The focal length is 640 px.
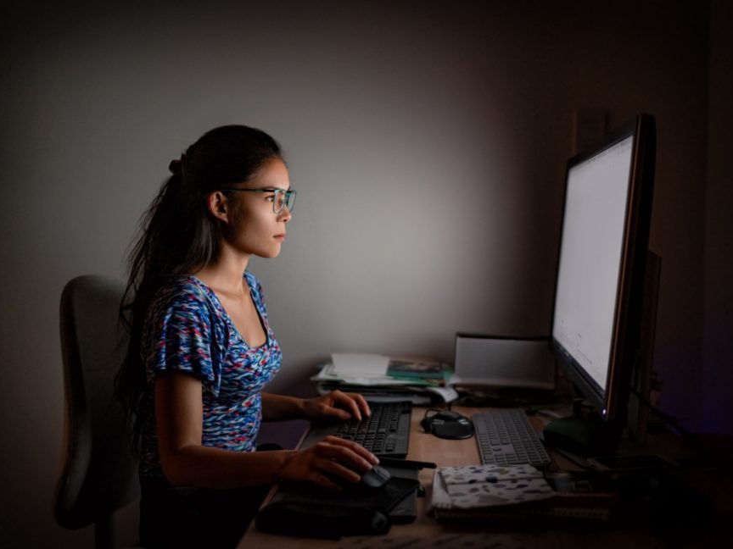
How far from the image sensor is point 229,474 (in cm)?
102

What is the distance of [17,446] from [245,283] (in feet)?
3.45

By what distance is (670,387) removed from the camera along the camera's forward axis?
1.80 m

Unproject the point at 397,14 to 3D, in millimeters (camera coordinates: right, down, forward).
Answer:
(90, -755, 1870)

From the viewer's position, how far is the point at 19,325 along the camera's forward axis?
6.57 ft

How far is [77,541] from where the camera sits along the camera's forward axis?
6.74ft

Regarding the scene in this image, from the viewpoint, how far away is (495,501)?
897 mm

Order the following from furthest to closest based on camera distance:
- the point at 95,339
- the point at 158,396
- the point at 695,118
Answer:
the point at 695,118, the point at 95,339, the point at 158,396

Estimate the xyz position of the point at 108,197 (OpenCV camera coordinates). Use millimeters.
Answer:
(-775, -231, 1967)

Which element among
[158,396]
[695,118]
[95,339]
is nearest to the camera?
[158,396]

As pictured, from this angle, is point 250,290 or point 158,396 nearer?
point 158,396

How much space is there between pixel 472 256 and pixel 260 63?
0.85 metres

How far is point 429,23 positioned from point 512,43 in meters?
0.25

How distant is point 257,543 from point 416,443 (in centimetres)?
48

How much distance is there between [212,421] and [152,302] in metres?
0.26

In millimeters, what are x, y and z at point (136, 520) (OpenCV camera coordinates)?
(-721, 772, 2049)

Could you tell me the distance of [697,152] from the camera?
5.77ft

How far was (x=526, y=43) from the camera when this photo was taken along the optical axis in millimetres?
1819

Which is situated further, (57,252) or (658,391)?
(57,252)

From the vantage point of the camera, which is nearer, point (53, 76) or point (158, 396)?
point (158, 396)

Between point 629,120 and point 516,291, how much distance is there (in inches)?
37.3

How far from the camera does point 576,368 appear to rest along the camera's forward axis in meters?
1.25

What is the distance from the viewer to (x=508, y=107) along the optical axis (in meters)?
1.84
